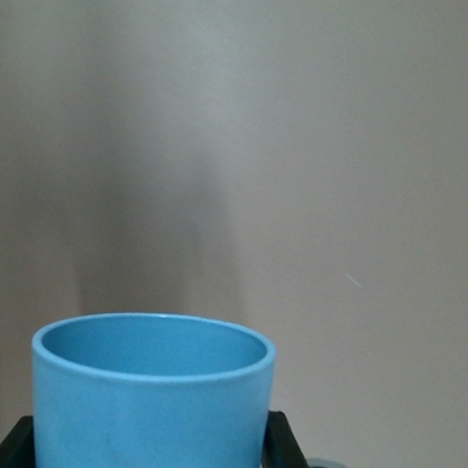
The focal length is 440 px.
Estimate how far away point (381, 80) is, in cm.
30.3
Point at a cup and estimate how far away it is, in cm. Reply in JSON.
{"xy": [153, 400], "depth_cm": 11.2}
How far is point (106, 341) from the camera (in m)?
0.176
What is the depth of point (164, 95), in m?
0.313
